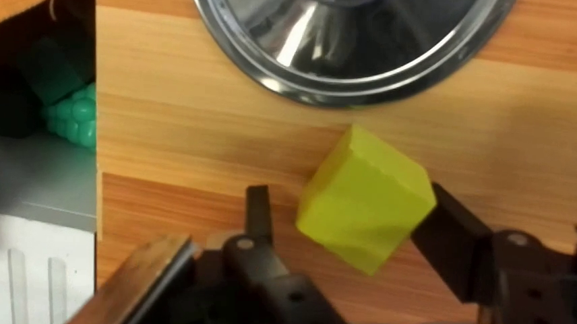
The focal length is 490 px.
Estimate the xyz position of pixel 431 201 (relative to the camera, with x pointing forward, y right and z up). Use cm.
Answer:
(14.4, 4.1, -1.1)

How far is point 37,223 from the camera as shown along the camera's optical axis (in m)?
0.201

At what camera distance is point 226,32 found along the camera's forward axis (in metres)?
0.160

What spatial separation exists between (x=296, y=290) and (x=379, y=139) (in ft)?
0.276

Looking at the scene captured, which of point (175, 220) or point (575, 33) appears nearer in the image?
point (575, 33)

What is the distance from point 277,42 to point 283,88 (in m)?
0.015

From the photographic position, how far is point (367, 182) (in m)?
0.143

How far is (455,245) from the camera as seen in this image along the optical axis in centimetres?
13.9

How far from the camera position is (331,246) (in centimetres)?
15.3

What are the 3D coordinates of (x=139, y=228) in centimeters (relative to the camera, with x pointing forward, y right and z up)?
(19.4, -5.9, -2.6)

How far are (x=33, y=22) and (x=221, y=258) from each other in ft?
0.621

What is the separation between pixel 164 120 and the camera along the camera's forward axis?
17.7 centimetres

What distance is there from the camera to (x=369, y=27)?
154 mm

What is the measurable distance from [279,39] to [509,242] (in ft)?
0.293

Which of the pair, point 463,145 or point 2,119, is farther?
point 2,119

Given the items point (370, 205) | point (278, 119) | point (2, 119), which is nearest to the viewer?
point (370, 205)

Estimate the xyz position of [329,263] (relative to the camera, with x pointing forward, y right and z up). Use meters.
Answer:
(0.187, 0.015, -0.038)

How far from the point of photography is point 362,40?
155 mm

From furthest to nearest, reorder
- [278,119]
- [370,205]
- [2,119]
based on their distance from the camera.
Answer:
[2,119], [278,119], [370,205]

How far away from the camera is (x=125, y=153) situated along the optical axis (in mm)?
184

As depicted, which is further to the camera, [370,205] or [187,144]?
[187,144]

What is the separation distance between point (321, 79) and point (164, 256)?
0.256 feet

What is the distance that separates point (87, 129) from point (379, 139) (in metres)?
0.164
